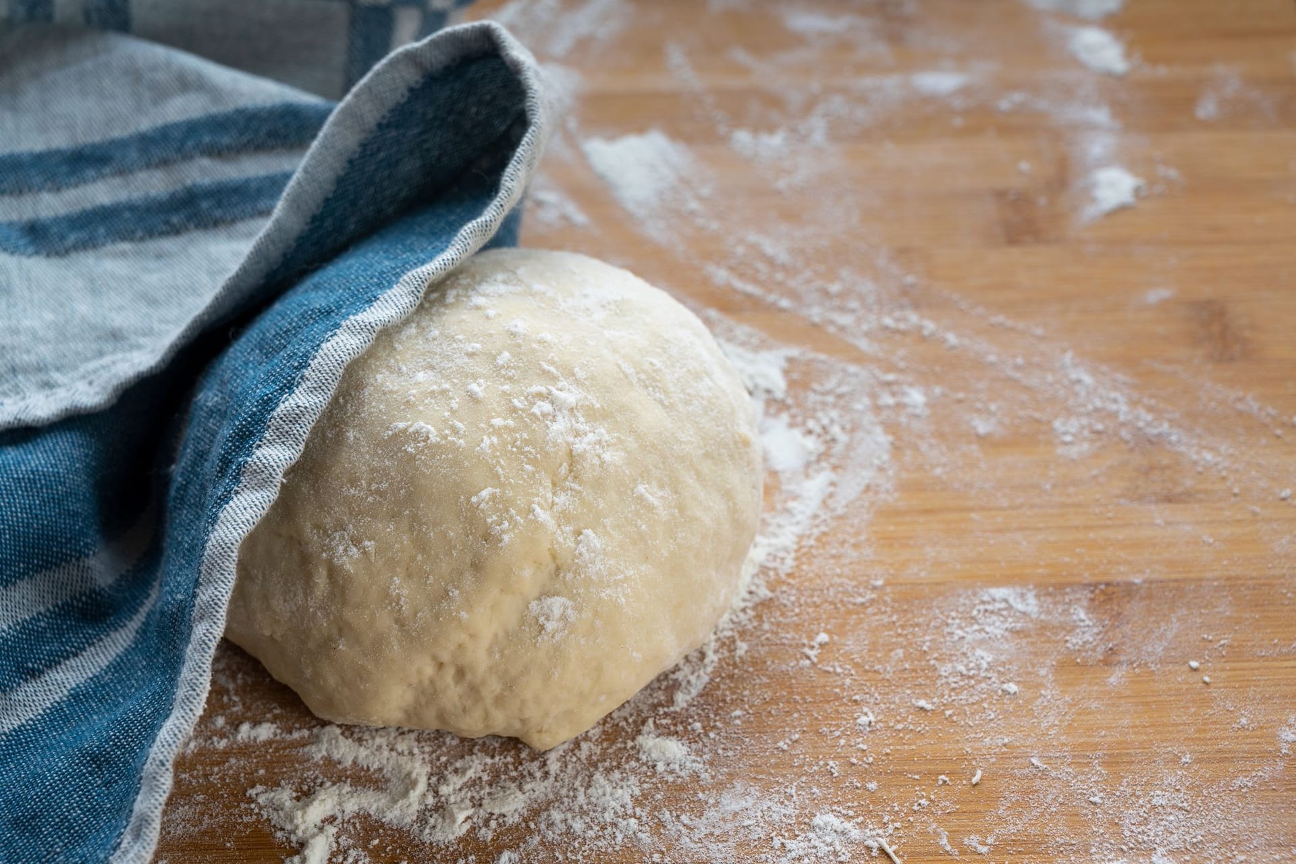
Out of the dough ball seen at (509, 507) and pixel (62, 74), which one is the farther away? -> pixel (62, 74)
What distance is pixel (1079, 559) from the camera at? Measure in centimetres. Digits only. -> 61.5
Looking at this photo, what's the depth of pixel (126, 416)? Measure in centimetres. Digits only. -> 57.3
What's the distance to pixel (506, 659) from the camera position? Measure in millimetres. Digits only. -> 512
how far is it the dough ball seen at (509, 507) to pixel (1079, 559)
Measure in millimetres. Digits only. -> 224
